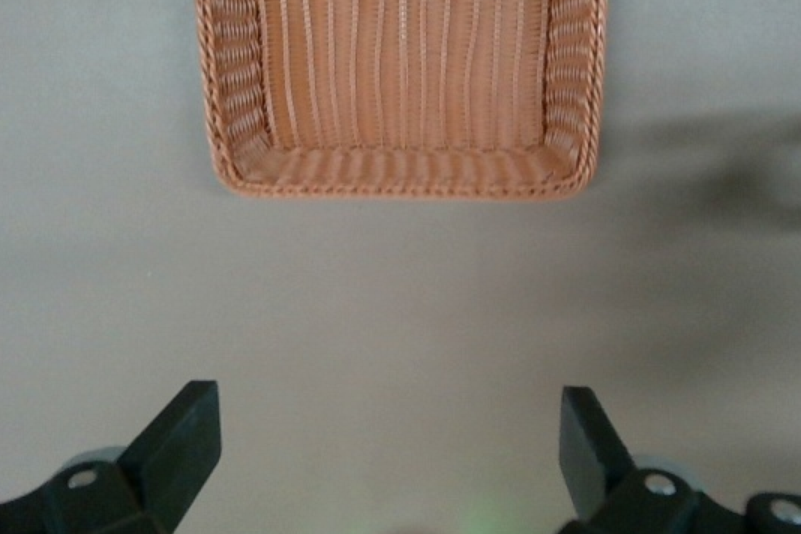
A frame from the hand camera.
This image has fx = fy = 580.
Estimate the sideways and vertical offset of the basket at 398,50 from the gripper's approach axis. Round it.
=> 2 centimeters to the left, then 17 centimeters up.
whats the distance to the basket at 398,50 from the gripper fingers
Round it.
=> Approximately 44 centimeters.
